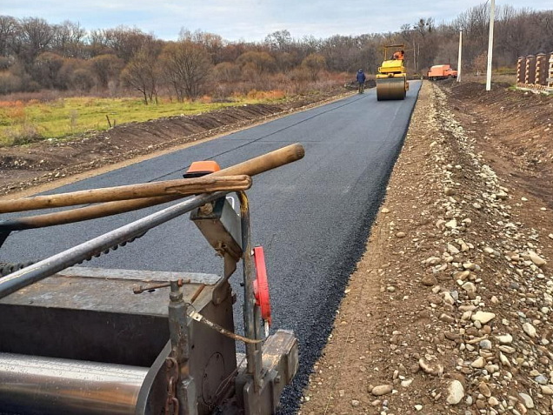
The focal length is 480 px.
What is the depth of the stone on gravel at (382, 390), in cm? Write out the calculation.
Edge pixels: (370, 392), (392, 388)
Real size ~ 13.2 cm
Size in the image = sqrt((392 - 370)**2 + (392 - 388)**2) = 22 px
Distance from the camera = focal length * real size / size in the image = 480 * 13.2 / 22 = 288.0 cm
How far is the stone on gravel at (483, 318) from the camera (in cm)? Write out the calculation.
Edge pixels: (472, 315), (494, 318)
Real size ~ 15.8 cm
Size in the image = sqrt((494 - 472)**2 + (318 - 315)**2) = 22 px
Distance from the camera = focal length * real size / size in the image = 480 * 15.8 / 22 = 344.7 cm
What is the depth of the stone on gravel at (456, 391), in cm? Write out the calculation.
Edge pixels: (455, 379), (455, 404)
Real size ~ 14.2 cm
Size in the image = 404 - 379 = 25 px
Distance from the camera = focal length * real size / size in the image = 480 * 14.2 / 25 = 272.6 cm
